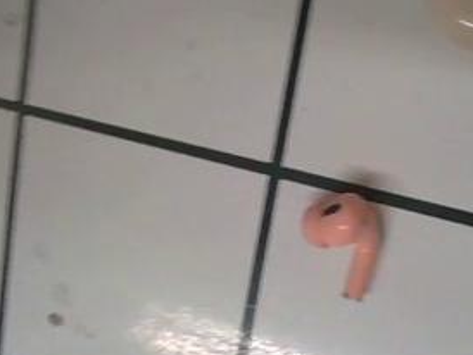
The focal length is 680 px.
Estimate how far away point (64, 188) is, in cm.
24.1
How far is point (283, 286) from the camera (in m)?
0.213
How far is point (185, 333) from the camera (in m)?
0.229
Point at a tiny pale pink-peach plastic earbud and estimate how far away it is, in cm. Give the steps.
Position in the image: (337, 221)
Endpoints: (323, 198), (374, 272)
Span in the image = √((374 − 323)² + (272 − 198)²) = 90 px
Real span ≈ 2.6 cm
Depth = focal length × real span / span in the image = 680 × 2.6 / 90 = 19.6 cm
